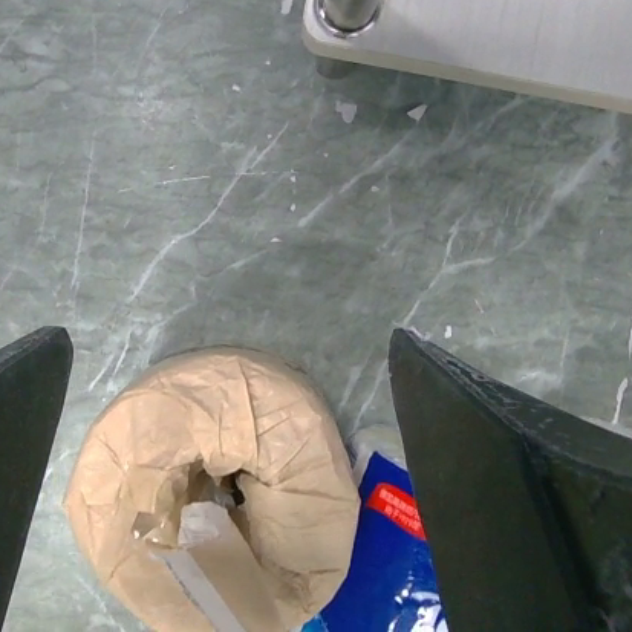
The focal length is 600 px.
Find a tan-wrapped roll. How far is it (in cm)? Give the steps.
Position in the image: (219, 413)
Opposite edges: (69, 489), (355, 489)
Span in pixels = 355 − 69 = 286 px
Actual span ≈ 10.6 cm
Distance from the camera = focal length × actual span ÷ span in pixels = 600 × 10.6 ÷ 286 = 22.2 cm
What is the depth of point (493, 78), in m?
0.273
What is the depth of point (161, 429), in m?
0.214
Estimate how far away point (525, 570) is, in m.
0.074
